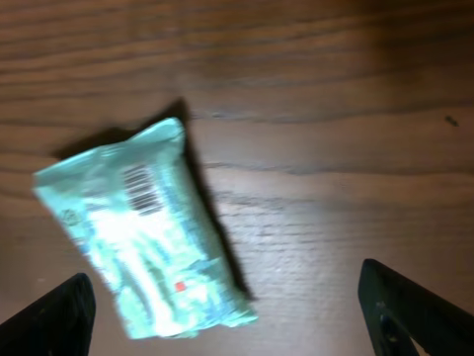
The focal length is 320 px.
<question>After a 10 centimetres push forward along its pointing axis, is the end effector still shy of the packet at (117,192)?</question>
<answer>No.</answer>
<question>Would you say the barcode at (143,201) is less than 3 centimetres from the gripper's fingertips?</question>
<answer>No.</answer>
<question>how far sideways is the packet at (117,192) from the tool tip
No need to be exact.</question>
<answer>5 centimetres to the left, approximately.</answer>
